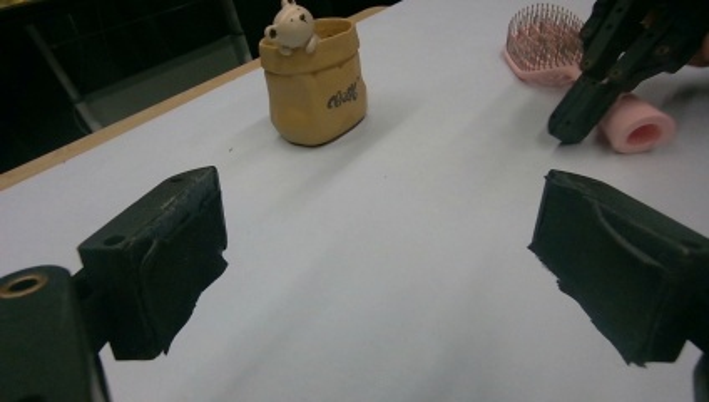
nearest pick (the surface at <581, 365>, the surface at <357, 317>) - The surface at <581, 365>.
the surface at <470, 302> camera distance - 17 cm.
range to the surface at <228, 277> - 20 cm.
more distant of the surface at <397, 198> / the surface at <69, 51> - The surface at <69, 51>.
